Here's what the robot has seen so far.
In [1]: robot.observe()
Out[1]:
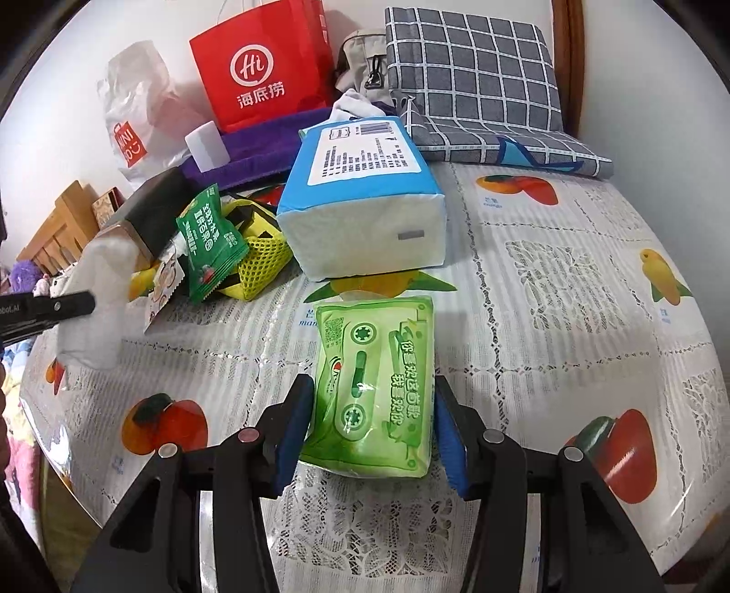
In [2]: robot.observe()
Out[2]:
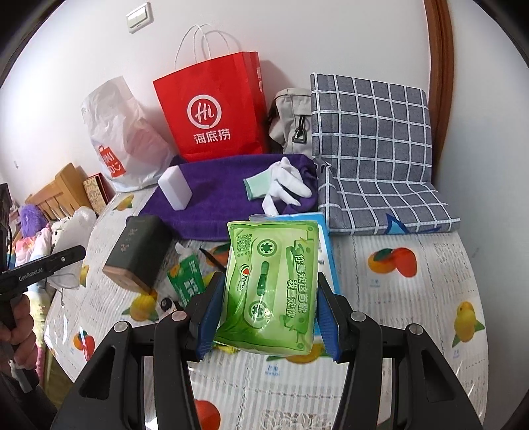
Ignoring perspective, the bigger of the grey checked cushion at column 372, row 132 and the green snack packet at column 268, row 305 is the grey checked cushion.
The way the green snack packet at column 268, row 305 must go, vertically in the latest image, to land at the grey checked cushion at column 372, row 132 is up.
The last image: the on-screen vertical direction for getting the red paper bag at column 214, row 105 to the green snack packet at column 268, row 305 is down
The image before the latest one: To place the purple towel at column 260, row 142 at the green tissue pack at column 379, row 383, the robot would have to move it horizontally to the right in the image.
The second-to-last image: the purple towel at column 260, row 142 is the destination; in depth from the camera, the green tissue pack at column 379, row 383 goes farther
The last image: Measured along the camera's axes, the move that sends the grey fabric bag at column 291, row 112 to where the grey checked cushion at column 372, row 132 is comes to 14.7 centimeters right, 6.7 centimeters down and 7.0 centimeters back.
